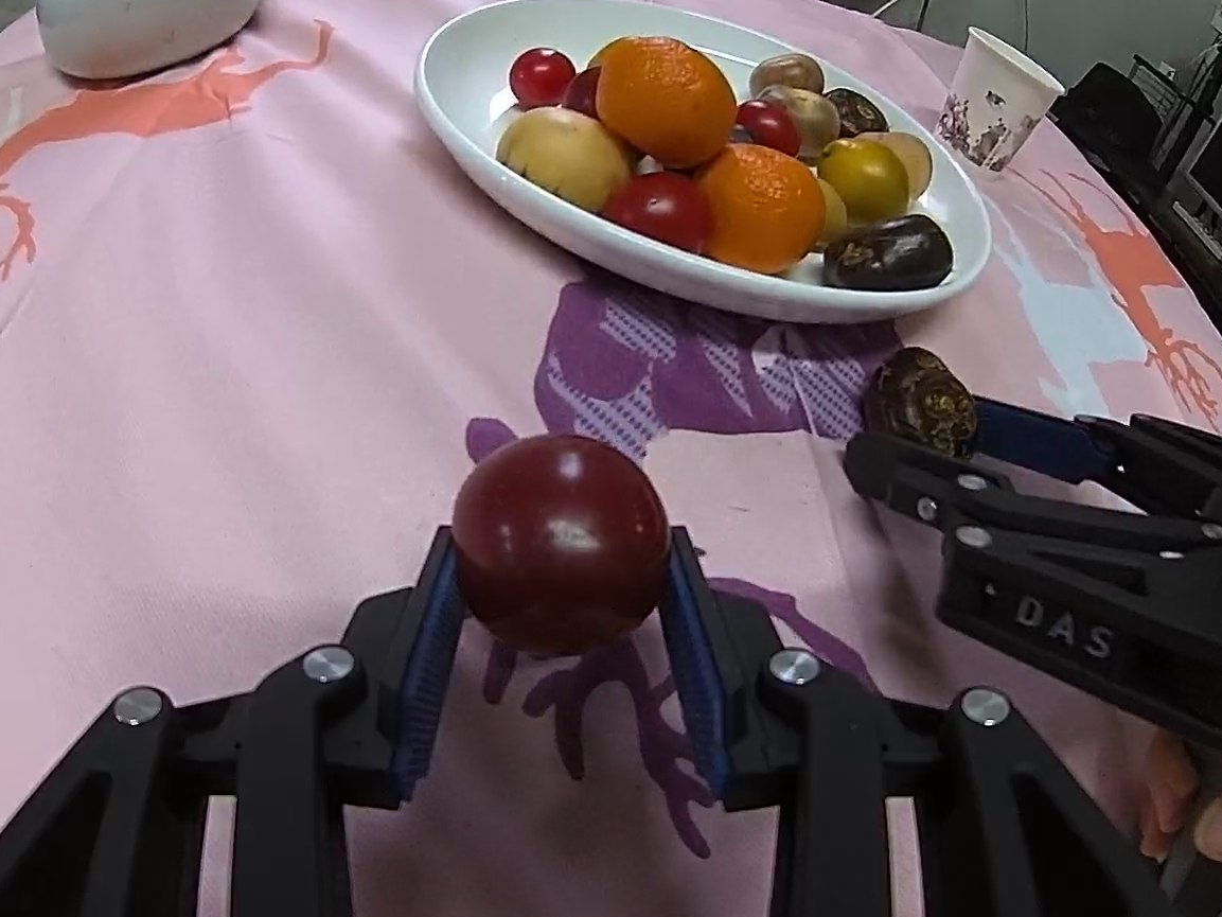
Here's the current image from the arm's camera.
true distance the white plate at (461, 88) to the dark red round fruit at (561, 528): 0.21 m
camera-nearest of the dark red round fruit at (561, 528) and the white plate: the dark red round fruit
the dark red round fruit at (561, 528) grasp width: 0.04 m
